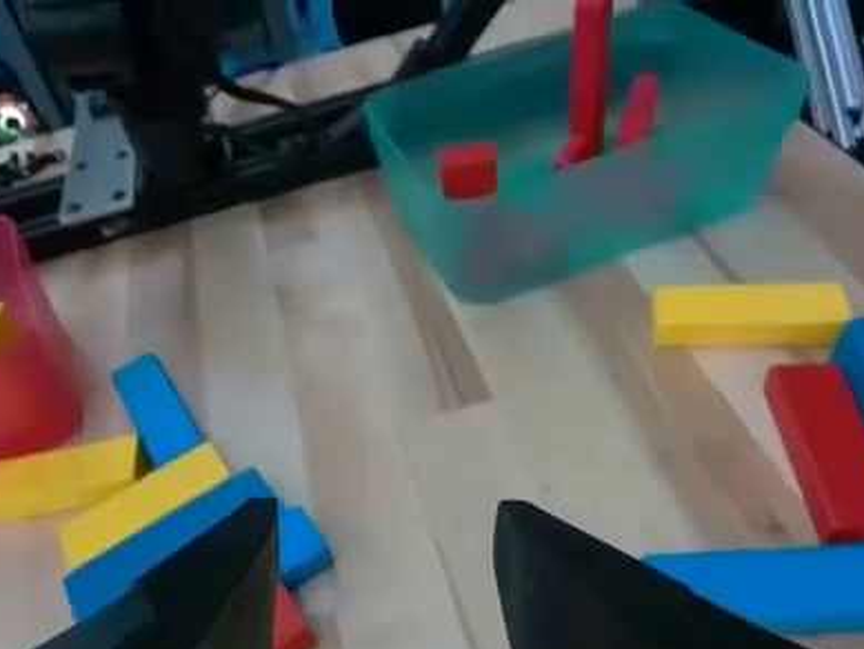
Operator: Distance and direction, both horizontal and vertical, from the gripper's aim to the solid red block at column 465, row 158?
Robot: Right: 0.050m, up: 0.050m
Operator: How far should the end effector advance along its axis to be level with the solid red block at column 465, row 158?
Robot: Around 0.239m
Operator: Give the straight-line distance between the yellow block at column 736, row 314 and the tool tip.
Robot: Around 0.265m
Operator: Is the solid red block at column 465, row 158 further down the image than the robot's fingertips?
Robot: No
